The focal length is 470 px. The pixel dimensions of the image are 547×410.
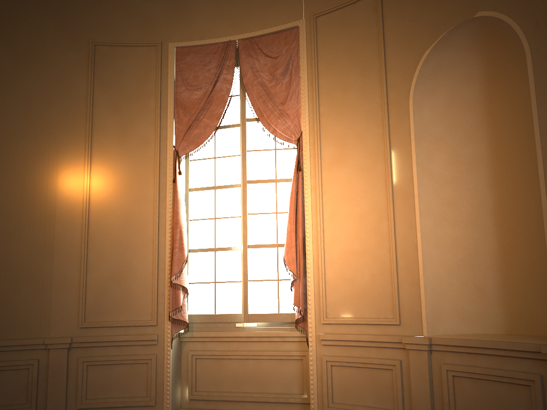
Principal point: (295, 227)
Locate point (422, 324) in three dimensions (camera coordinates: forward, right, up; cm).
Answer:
(348, 94, -72)

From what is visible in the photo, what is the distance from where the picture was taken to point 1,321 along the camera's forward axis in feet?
13.7

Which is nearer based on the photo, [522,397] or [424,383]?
[522,397]

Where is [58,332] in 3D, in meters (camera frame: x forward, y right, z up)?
(4.29, -2.14, -0.96)

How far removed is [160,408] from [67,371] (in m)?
0.89

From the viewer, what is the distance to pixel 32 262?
14.2 ft

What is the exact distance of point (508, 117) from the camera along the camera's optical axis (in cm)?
357

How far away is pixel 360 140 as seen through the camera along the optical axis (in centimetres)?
399

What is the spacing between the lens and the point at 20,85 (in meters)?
4.50

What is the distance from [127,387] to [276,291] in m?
1.60

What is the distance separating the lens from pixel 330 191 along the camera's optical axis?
4095 mm

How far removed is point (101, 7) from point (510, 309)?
4727 mm

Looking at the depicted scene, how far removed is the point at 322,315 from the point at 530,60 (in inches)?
94.6

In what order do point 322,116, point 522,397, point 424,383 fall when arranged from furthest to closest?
point 322,116 > point 424,383 > point 522,397

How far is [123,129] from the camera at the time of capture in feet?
15.3

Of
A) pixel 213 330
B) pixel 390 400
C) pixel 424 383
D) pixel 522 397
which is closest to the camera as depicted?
pixel 522 397

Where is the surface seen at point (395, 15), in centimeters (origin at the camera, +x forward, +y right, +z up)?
(389, 82, 173)

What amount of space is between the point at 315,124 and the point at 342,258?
1.22 metres

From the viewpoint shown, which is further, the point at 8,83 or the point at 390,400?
the point at 8,83

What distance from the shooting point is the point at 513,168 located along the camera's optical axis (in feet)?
11.5

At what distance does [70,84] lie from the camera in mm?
4634

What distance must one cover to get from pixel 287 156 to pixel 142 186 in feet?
4.69

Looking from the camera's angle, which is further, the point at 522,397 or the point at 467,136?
the point at 467,136
